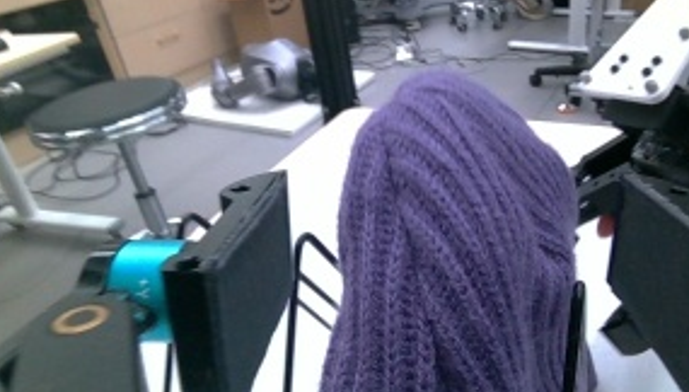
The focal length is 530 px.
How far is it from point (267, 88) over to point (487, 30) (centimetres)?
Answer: 161.1 cm
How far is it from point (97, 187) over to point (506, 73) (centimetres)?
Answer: 193.3 cm
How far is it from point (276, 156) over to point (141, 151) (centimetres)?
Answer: 66.3 cm
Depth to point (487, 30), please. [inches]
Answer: 128.1 in
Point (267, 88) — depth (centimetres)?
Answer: 243.4 cm
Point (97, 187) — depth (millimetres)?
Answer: 2127 mm
